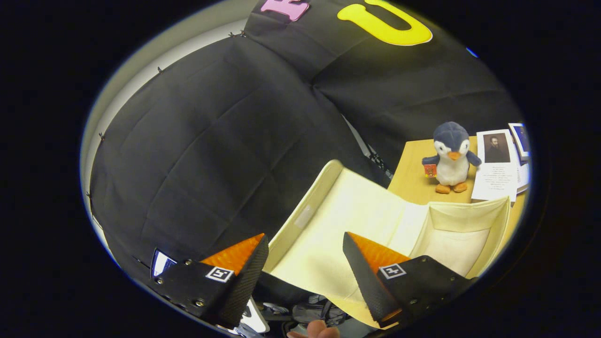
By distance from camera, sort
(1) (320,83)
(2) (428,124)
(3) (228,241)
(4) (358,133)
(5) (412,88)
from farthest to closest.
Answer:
(4) (358,133) → (1) (320,83) → (3) (228,241) → (2) (428,124) → (5) (412,88)

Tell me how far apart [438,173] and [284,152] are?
0.658 meters

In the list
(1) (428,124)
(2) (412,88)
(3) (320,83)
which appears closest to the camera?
(2) (412,88)

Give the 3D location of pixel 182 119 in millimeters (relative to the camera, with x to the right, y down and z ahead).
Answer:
(-571, -296, 497)

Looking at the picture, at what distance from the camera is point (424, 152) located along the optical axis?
0.509m

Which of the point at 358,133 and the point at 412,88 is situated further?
the point at 358,133

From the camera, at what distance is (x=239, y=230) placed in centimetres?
64.4

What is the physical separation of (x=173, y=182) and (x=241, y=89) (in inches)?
23.86

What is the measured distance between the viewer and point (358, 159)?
0.950 metres

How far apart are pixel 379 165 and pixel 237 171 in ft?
3.132

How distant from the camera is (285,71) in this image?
0.690 metres

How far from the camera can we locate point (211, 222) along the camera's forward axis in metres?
0.584

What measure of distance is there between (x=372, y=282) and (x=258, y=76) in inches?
37.06

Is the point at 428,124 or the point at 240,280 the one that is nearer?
the point at 240,280

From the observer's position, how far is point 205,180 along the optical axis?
1.890 feet

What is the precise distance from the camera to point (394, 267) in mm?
65

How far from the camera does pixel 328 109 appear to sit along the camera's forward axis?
0.821 m

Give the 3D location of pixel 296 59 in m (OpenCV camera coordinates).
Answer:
(-0.051, -0.744, 0.625)

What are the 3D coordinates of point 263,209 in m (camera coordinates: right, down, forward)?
(-0.203, 0.187, 0.702)

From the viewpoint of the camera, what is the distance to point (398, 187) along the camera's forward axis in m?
0.523

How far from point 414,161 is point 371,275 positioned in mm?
639

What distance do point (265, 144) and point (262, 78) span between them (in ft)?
1.424

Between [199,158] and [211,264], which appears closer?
[211,264]
